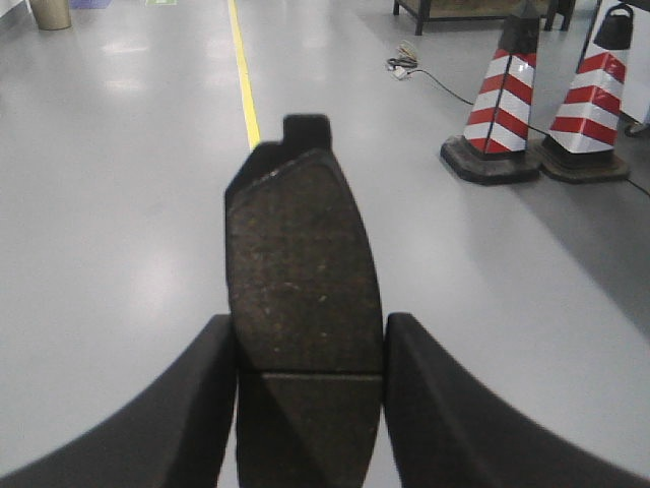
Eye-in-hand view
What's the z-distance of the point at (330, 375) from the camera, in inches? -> around 5.0 in
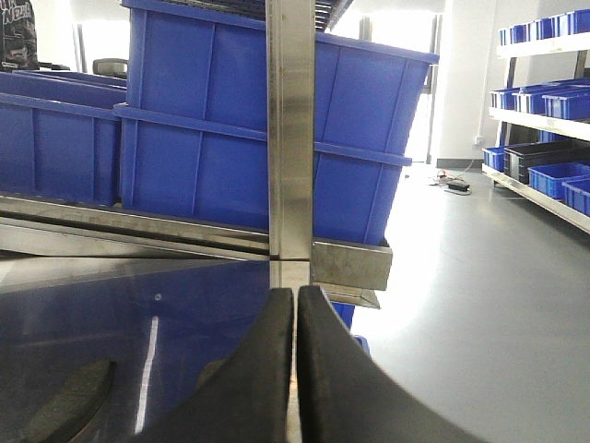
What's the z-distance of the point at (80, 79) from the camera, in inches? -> around 45.9 in
